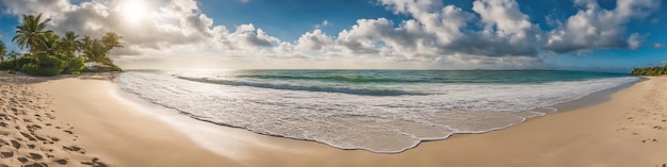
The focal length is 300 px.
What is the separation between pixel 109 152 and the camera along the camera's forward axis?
17.1 feet

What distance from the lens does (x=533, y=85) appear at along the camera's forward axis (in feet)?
98.8

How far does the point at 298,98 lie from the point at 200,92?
23.2 ft

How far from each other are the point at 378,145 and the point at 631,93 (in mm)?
22480

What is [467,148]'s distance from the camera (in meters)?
6.29

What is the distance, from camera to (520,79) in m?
46.9

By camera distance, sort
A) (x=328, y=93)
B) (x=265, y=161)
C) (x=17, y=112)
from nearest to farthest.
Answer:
1. (x=265, y=161)
2. (x=17, y=112)
3. (x=328, y=93)

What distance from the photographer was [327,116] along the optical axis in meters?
9.94

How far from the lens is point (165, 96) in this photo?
49.9ft

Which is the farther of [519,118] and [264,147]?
[519,118]

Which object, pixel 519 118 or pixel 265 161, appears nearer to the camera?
pixel 265 161

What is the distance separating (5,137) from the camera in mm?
4605

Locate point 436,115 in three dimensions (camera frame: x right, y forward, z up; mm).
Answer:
(3473, 10250, -1080)

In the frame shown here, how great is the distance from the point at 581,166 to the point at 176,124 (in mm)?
8848

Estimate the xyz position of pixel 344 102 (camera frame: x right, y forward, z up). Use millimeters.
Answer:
(521, 14133, -893)

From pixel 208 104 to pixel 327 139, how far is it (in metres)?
7.19

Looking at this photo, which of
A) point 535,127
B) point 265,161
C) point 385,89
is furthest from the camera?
point 385,89

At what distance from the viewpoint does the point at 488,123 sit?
8891 millimetres

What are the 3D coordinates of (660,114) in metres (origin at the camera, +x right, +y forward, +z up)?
(10.04, 9.33, -0.95)

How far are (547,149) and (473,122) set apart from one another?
2.97 metres

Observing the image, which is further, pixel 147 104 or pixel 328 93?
pixel 328 93

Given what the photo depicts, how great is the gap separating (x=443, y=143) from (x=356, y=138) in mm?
1937

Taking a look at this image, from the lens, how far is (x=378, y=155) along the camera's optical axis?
581 centimetres
